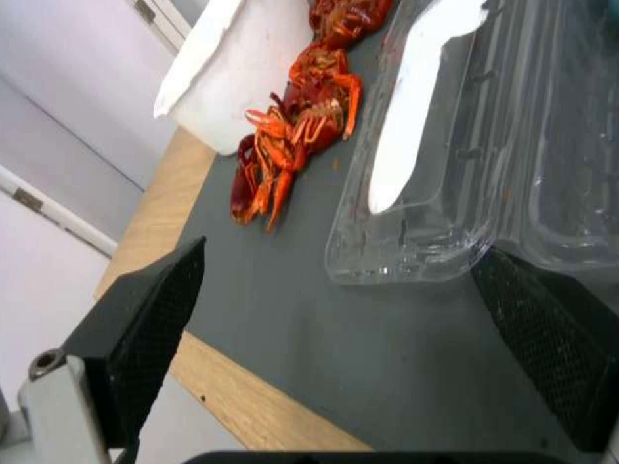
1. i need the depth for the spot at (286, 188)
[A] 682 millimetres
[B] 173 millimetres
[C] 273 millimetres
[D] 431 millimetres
[C] 273 millimetres
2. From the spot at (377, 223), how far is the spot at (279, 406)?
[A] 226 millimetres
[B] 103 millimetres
[B] 103 millimetres
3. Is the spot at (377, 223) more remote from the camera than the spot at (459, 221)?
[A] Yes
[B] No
[A] Yes
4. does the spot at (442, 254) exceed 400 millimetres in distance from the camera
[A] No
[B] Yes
[A] No
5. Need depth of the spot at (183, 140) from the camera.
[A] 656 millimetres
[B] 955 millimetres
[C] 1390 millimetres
[A] 656 millimetres
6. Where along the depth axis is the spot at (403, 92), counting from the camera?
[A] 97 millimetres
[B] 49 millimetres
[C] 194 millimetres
[C] 194 millimetres
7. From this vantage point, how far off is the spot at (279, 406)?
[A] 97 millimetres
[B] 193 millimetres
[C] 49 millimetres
[B] 193 millimetres
